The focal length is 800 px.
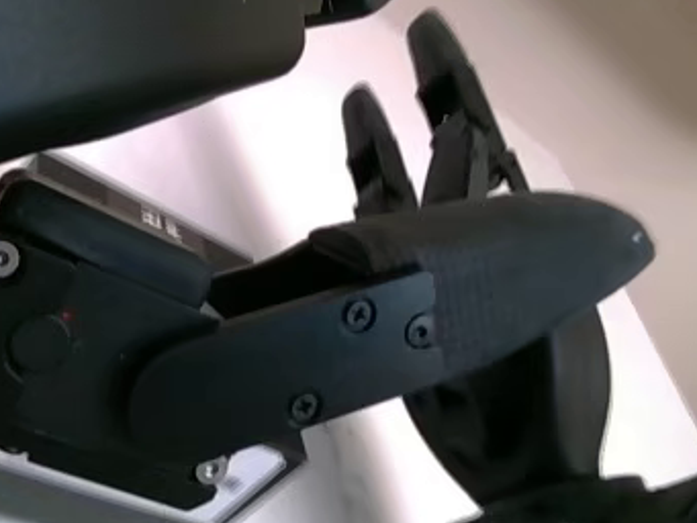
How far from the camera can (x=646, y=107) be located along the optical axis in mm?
678

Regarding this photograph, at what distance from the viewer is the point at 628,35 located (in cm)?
62.8

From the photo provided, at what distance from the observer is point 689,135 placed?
0.70 meters

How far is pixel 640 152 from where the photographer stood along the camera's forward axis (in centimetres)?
71.4

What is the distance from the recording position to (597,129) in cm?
69.2
